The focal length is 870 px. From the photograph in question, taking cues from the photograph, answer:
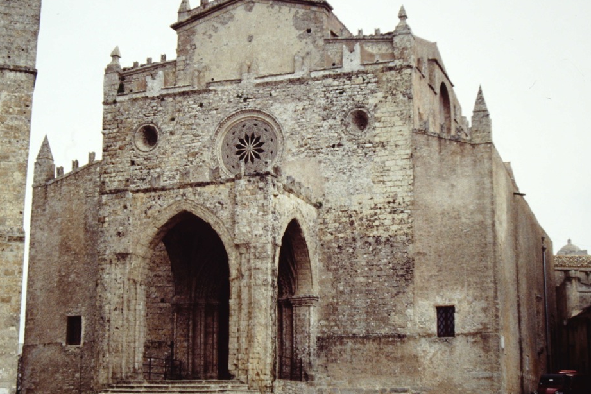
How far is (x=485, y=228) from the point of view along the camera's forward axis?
913 inches

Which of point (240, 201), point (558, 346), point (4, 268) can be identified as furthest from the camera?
point (558, 346)

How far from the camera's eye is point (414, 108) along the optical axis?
24.9m

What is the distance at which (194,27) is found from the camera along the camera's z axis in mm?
27810

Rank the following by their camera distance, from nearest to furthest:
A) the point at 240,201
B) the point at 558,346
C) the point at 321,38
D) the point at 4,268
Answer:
1. the point at 4,268
2. the point at 240,201
3. the point at 321,38
4. the point at 558,346

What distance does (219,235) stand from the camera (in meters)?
22.4

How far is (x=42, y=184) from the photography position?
2901 centimetres

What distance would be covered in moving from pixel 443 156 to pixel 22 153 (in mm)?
12417

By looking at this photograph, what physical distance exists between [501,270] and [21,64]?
14.0m

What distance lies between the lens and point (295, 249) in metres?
24.2

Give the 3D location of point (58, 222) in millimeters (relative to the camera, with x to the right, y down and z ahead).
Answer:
(-7752, 828, 28150)

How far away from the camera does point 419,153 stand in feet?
79.6

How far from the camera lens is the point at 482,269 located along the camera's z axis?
75.7ft

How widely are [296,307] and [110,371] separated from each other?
538 centimetres

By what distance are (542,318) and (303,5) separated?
590 inches

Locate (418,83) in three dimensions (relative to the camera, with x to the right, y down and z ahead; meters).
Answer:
(3.65, -3.38, 25.88)

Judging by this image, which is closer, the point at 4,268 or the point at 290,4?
the point at 4,268

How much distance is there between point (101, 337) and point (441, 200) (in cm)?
984

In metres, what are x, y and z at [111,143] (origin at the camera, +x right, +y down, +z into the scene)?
(-5.80, -1.69, 27.24)

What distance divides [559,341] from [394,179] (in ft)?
61.8

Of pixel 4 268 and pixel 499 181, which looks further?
pixel 499 181

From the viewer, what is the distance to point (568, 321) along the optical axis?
138ft

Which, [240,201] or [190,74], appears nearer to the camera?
[240,201]
